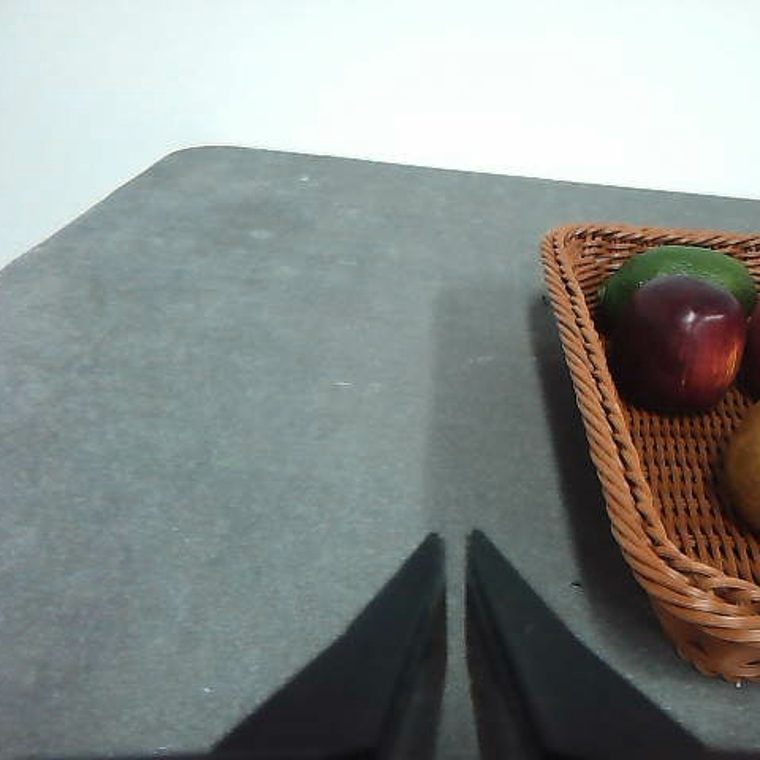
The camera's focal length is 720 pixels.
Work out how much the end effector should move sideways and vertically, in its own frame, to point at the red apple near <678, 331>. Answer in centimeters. right 10.2, down 2.5
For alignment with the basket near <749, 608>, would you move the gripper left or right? right
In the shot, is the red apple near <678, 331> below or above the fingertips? above
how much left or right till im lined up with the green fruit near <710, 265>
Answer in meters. right 0.136
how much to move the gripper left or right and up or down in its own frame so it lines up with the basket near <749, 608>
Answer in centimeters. right 7.9, down 5.7
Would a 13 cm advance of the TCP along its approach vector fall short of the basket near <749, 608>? no
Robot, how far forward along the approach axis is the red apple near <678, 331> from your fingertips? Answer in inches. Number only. 8.6
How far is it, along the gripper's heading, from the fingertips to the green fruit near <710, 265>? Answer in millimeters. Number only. 282
